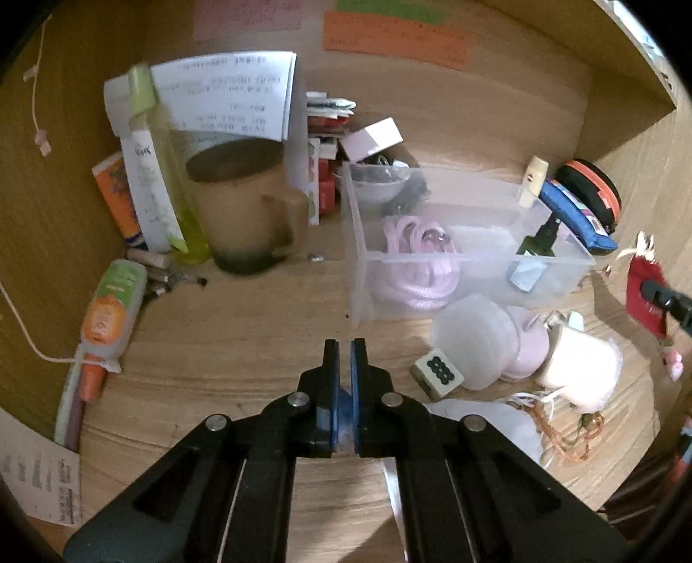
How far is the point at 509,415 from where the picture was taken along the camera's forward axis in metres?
0.12

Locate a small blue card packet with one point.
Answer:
(344,407)

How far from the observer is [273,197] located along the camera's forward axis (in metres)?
0.19

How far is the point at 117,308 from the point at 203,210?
0.408 feet

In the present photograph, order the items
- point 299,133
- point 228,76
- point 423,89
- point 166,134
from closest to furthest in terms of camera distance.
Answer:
point 228,76
point 166,134
point 299,133
point 423,89

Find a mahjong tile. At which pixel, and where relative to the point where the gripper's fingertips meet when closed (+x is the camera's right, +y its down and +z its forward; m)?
[437,373], offset (0.064, 0.030, 0.040)

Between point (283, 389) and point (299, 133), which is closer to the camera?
point (283, 389)

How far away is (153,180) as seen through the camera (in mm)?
178

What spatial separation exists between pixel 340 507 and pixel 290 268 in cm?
21.3

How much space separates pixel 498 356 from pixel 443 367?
0.04 m

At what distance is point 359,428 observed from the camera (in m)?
0.07

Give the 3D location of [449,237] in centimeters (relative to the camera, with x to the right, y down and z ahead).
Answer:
(11.0, -4.6, 26.7)

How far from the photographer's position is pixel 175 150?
0.597ft

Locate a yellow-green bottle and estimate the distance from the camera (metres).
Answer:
(173, 191), 0.197 metres

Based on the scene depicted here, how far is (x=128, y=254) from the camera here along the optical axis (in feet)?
0.77

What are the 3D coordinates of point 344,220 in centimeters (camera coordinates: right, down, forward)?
(-0.2, -6.6, 29.0)

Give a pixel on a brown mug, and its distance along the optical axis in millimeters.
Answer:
[242, 204], 191 millimeters

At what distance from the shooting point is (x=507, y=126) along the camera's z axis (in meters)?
0.34

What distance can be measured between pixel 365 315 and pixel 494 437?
0.512ft

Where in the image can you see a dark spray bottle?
(534, 250)

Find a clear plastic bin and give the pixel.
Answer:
[459, 243]

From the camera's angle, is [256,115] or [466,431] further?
[256,115]

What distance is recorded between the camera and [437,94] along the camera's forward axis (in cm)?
30.3
